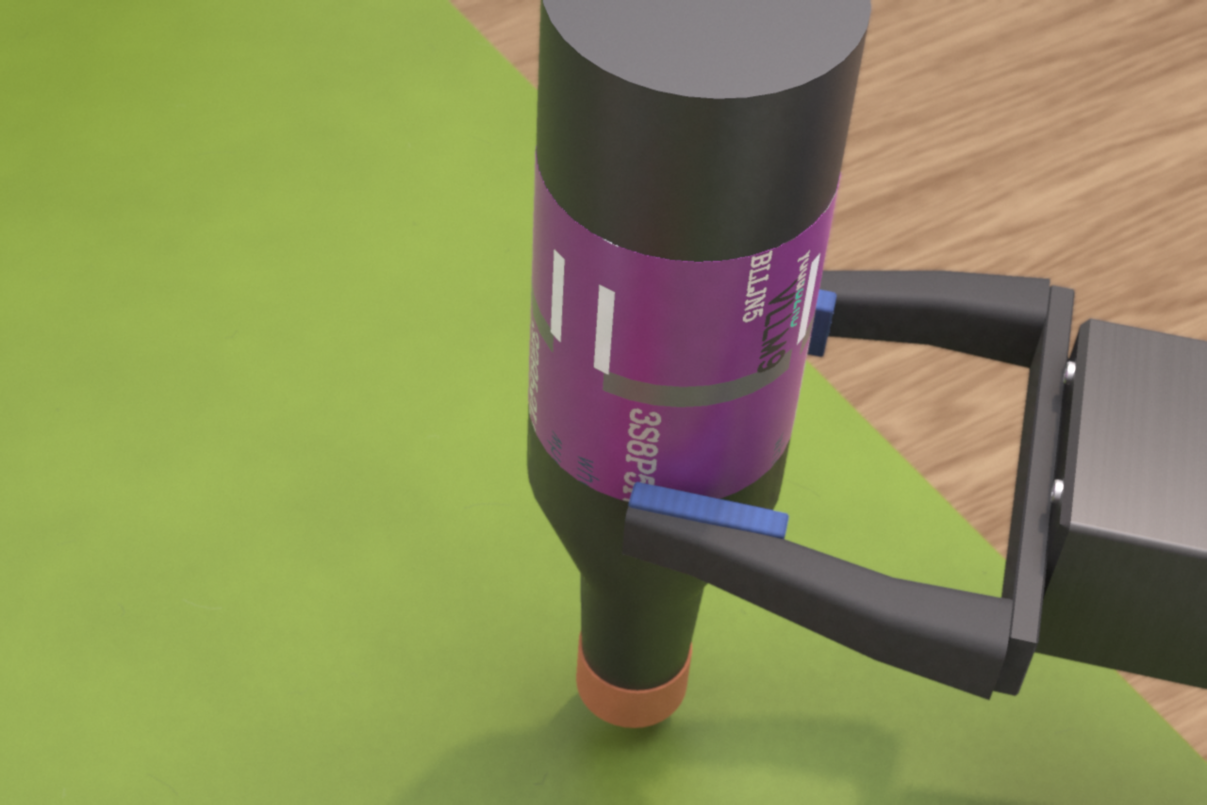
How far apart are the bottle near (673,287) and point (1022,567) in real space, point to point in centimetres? Approx. 9.8 cm.
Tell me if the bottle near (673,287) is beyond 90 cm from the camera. No.
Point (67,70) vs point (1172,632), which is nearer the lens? Point (1172,632).
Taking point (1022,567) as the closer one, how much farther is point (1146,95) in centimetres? Approx. 145.4 cm.
